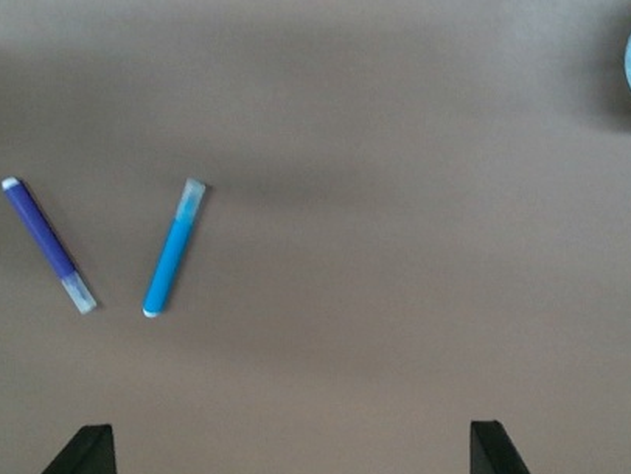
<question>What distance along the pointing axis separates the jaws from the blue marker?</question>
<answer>33.8 centimeters</answer>
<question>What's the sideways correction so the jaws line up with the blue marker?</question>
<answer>left: 12.0 centimeters</answer>
